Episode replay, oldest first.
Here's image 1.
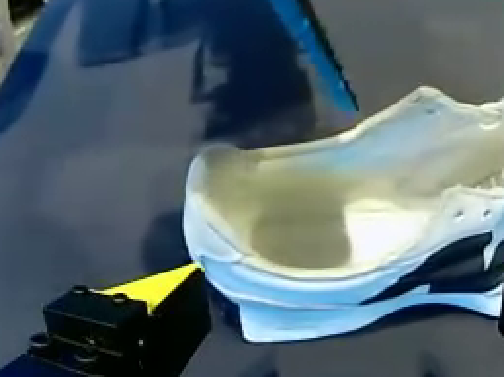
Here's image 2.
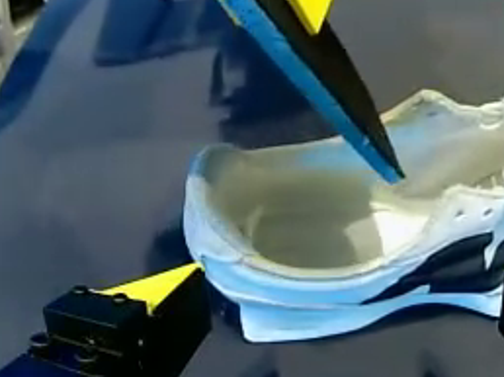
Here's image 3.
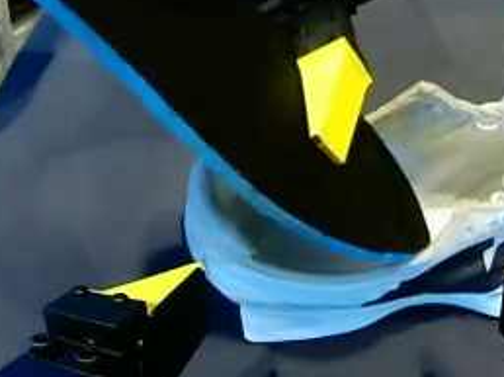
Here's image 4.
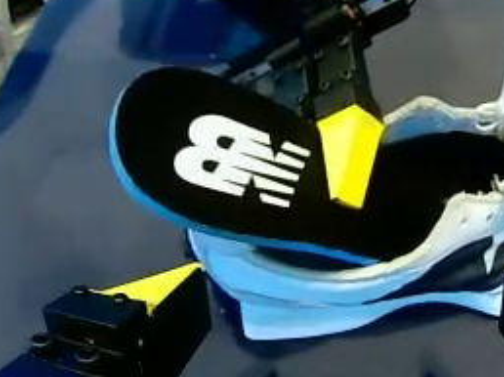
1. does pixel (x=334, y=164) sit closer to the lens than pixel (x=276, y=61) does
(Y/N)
Y.
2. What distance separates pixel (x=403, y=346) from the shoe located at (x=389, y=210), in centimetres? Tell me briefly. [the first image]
Measured point to point, pixel (x=403, y=346) and the shoe located at (x=389, y=210) are 8.5 centimeters apart.
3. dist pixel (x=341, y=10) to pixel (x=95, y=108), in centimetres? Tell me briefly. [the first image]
The segment joining pixel (x=341, y=10) and pixel (x=95, y=108) has a length of 26.9 centimeters.
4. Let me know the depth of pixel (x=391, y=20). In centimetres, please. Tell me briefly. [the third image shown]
Seen from the camera, pixel (x=391, y=20) lies at a depth of 37.2 centimeters.
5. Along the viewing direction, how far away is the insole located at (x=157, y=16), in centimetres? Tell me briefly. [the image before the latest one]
The insole located at (x=157, y=16) lies at roughly 9.6 centimeters from the camera.
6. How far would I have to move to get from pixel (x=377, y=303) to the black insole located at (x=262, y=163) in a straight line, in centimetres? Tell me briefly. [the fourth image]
Taking depth into account, pixel (x=377, y=303) and the black insole located at (x=262, y=163) are 12.4 centimeters apart.
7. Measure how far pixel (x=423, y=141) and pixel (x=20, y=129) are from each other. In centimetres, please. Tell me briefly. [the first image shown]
The straight-line distance between pixel (x=423, y=141) and pixel (x=20, y=129) is 38.5 centimeters.
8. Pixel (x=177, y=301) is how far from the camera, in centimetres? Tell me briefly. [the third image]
Relative to the camera, pixel (x=177, y=301) sits at a depth of 10.9 centimeters.
